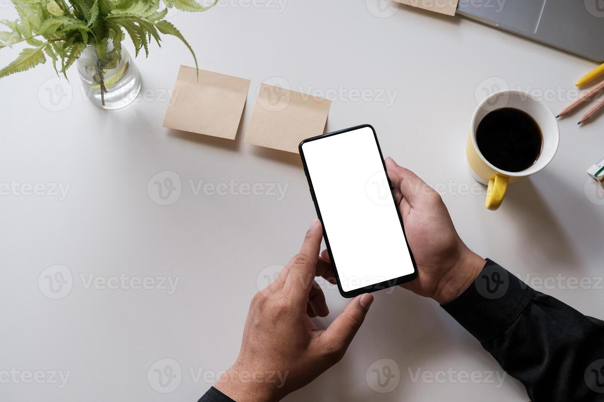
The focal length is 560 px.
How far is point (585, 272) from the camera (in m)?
0.590
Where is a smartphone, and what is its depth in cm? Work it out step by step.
Position in the image: (357, 211)
Edge pixels: (333, 132), (381, 288)
Span in the image = sqrt((381 - 333)^2 + (288 - 132)^2) = 163 px
Real span ≈ 16.1 cm
Depth = focal length * real span / span in the image = 560 * 16.1 / 163 = 55.3 cm
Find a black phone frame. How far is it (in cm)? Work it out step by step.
Position in the image: (326, 237)
Edge pixels: (328, 132), (381, 289)
Span in the image = sqrt((381 - 328)^2 + (289 - 132)^2) = 166 px
Real span ≈ 16.1 cm
Depth = focal length * real span / span in the image = 560 * 16.1 / 166 = 54.3 cm
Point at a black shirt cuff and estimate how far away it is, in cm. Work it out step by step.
Position in the image: (490, 302)
Edge pixels: (461, 325), (519, 280)
Span in the image = sqrt((519 - 461)^2 + (325 - 280)^2) = 73 px
Real span ≈ 7.2 cm
Depth = focal length * real span / span in the image = 560 * 7.2 / 73 = 55.2 cm
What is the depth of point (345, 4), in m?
0.625
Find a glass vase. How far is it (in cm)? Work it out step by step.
Position in the image: (109, 78)
Edge pixels: (79, 56), (135, 98)
Span in the image = sqrt((135 - 79)^2 + (98 - 56)^2) = 70 px
Real span ≈ 7.1 cm
Depth = focal length * real span / span in the image = 560 * 7.1 / 70 = 56.8 cm
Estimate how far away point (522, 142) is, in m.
0.564
